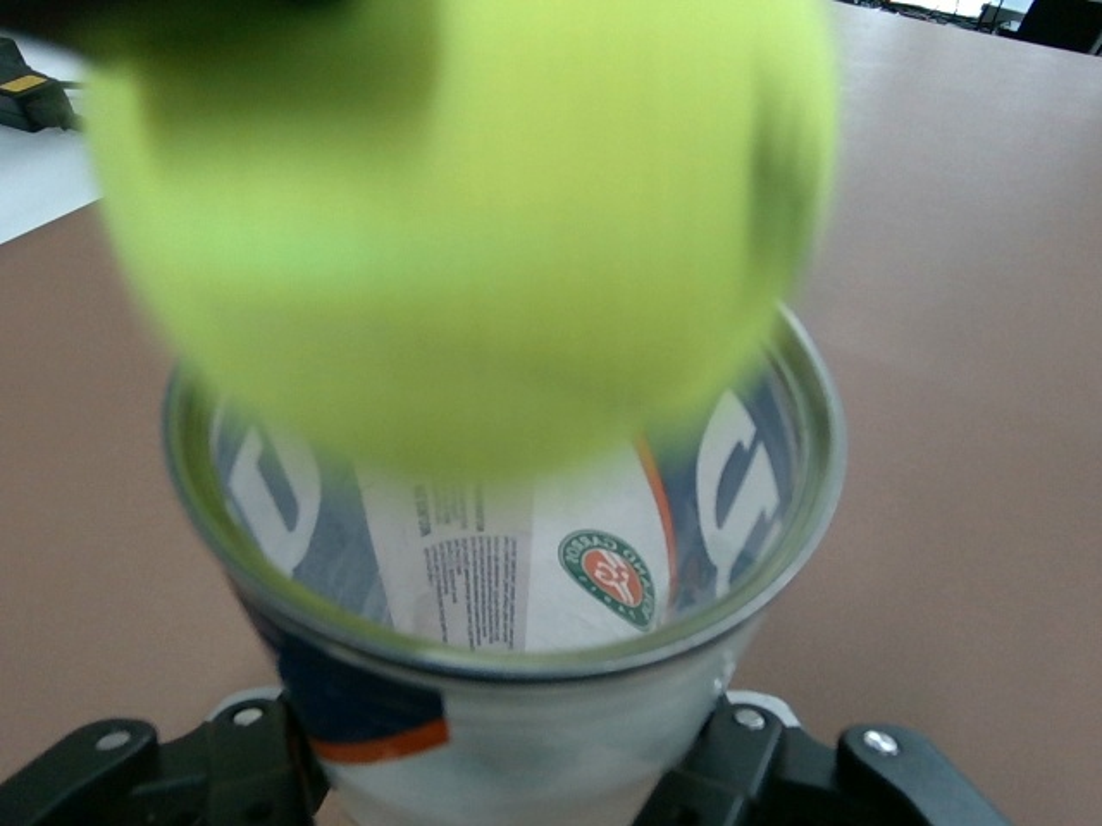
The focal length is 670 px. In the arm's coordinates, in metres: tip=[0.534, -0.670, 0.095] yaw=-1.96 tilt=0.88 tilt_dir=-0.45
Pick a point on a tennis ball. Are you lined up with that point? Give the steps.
Tennis ball: at (460, 236)
Spot straight below the gripper: (512, 793)
Error right in the picture ≈ -0.008 m
Error up in the picture ≈ 0.010 m
Picture right, in the arm's axes = (cos(yaw), sin(yaw)) = (cos(-1.96), sin(-1.96)) = (-0.379, -0.925)
Picture up, in the arm's axes = (-sin(yaw), cos(yaw)) = (0.925, -0.379)
Move = error right × picture right + error up × picture up = -0.008 × (-0.379, -0.925) + 0.010 × (0.925, -0.379) = (0.012, 0.004) m
Target = tip + move = (0.534, -0.670) + (0.012, 0.004) = (0.546, -0.666) m
Length of the move = √(0.012² + 0.004²) = 0.013 m
Lined up (within 0.02 m)? 0.013 < 0.02, so yes
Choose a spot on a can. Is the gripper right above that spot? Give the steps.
Can: at (503, 654)
Spot straight below the gripper: (512, 793)
Error right in the picture ≈ -0.001 m
Error up in the picture ≈ -0.036 m, after correcting for the viewing angle (in raw pixels, the point is above the landing spot)
Picture right, in the arm's axes = (cos(yaw), sin(yaw)) = (cos(-1.96), sin(-1.96)) = (-0.379, -0.925)
Picture up, in the arm's axes = (-sin(yaw), cos(yaw)) = (0.925, -0.379)
Move = error right × picture right + error up × picture up = -0.001 × (-0.379, -0.925) + (-0.036) × (0.925, -0.379) = (-0.033, 0.015) m
Target = tip + move = (0.534, -0.670) + (-0.033, 0.015) = (0.501, -0.655) m
Length of the move = √((-0.033)² + 0.015²) = 0.036 m
Lined up (within 0.02 m)? 0.036 ≥ 0.02, so no
